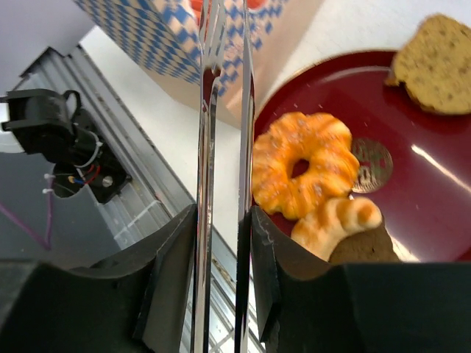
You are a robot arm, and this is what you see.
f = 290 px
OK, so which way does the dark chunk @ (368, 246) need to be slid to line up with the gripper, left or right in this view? left
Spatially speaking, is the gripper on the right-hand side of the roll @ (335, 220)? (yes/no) No
